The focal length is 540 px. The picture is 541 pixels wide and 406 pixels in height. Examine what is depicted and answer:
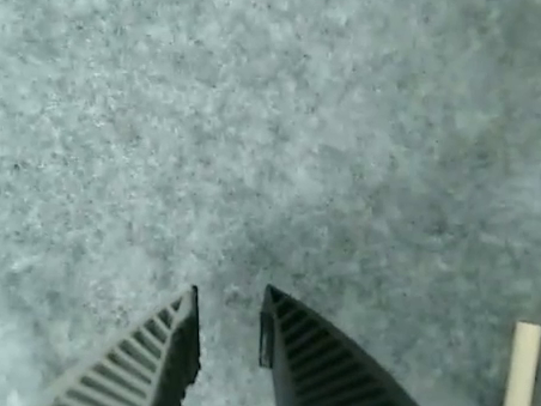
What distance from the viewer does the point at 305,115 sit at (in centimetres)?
14.6

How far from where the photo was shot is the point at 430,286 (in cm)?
14.3

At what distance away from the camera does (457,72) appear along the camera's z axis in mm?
141

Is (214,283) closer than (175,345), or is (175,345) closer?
(175,345)

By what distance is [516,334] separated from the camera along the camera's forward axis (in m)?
0.139

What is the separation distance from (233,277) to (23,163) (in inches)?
2.66

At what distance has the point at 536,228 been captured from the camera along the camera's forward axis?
0.465 feet

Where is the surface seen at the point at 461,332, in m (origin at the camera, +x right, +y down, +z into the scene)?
(0.050, 0.034, 0.142)

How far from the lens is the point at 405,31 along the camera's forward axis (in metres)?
0.142

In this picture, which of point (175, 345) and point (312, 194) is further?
point (312, 194)

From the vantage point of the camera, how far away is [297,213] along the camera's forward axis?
5.72 inches

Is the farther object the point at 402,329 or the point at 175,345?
the point at 402,329

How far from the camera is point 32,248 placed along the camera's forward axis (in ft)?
0.492

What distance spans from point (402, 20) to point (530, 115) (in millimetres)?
41

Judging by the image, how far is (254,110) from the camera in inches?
5.78

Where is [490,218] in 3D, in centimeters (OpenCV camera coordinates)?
(5.7, 0.4, 14.2)

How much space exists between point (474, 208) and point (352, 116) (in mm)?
40

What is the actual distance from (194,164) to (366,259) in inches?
2.08

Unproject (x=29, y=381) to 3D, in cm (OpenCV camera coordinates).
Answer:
(-6.7, 5.0, 14.9)

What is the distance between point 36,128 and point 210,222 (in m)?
0.056

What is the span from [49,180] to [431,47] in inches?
4.28
